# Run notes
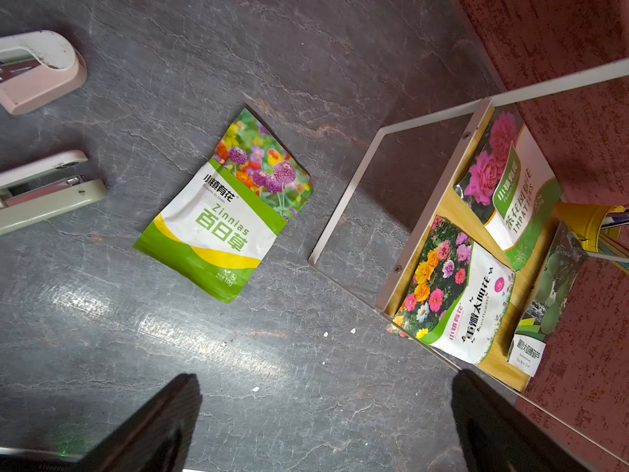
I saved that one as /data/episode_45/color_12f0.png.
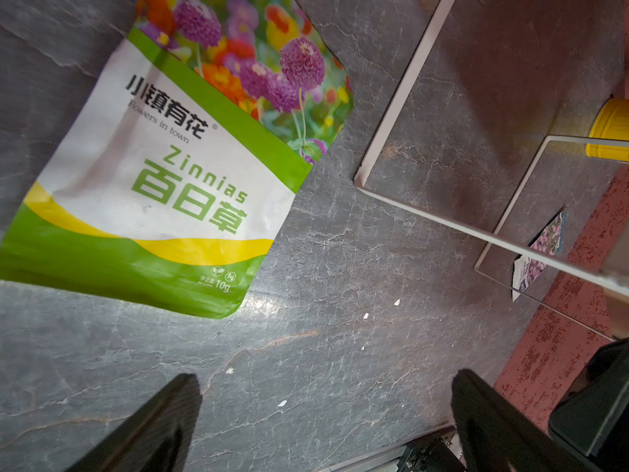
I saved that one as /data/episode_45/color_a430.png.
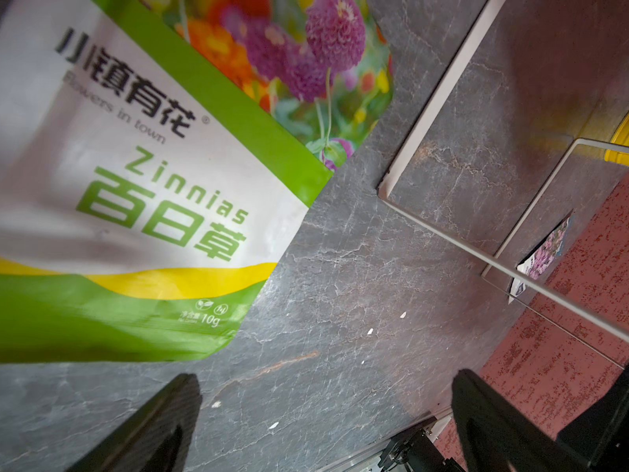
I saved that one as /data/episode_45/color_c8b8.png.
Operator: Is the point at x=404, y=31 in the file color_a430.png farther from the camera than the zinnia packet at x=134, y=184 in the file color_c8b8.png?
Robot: Yes
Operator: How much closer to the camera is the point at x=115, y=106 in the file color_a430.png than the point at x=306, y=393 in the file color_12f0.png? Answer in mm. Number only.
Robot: 277
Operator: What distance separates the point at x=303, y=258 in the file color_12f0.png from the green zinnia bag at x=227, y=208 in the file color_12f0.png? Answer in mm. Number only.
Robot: 117
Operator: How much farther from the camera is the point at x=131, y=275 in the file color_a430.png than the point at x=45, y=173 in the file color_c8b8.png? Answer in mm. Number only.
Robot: 67
